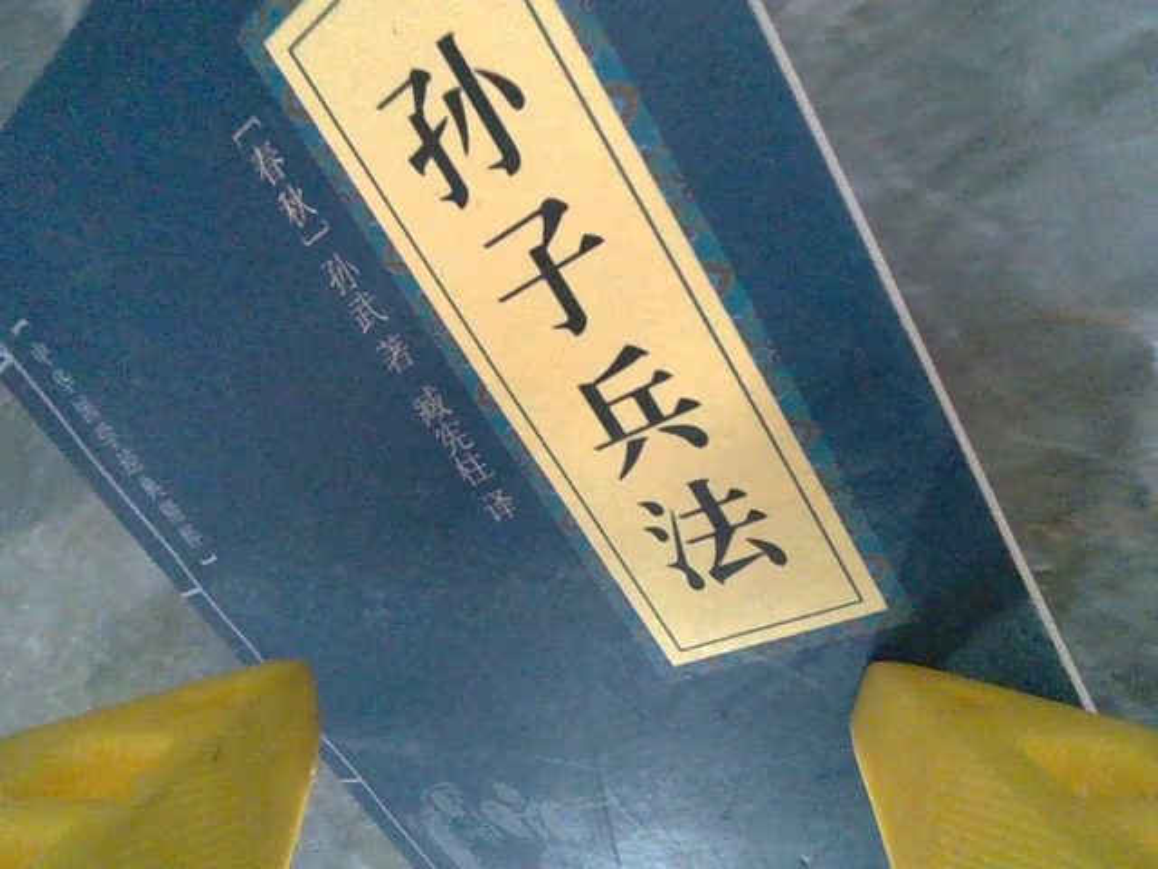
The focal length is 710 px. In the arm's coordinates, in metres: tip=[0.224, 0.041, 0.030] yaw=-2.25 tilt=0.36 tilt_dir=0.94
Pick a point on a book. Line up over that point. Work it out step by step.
Book: at (218, 453)
Where the gripper would land: (612, 645)
Gap right in the picture ~ -0.064 m
Gap up in the picture ~ 0.020 m
Picture right, in the arm's axes = (cos(yaw), sin(yaw)) = (cos(-2.25), sin(-2.25)) = (-0.628, -0.778)
Picture up, in the arm's axes = (-sin(yaw), cos(yaw)) = (0.778, -0.628)
Move = gap right * picture right + gap up * picture up = -0.064 * (-0.628, -0.778) + 0.020 * (0.778, -0.628) = (0.056, 0.037) m
Target = tip + move = (0.224, 0.041) + (0.056, 0.037) = (0.280, 0.078) m
Length of the move = sqrt(0.056**2 + 0.037**2) = 0.067 m
Lined up to begin with (within 0.02 m)? 0.067 >= 0.02, so no
